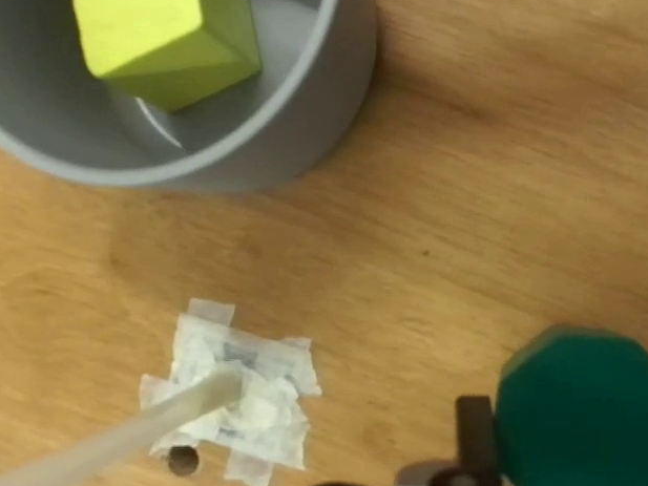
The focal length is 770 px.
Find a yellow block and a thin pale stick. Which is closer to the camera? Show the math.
Yellow block: pixel (142, 22), depth ~ 16.3 cm
Thin pale stick: pixel (79, 460), depth ~ 13.9 cm
Comparison: 13.9 < 16.3
Answer: thin pale stick
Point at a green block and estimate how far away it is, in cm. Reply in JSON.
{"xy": [593, 438], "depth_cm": 15.5}
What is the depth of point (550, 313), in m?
0.194
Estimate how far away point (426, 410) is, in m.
0.200
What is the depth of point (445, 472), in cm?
12.9
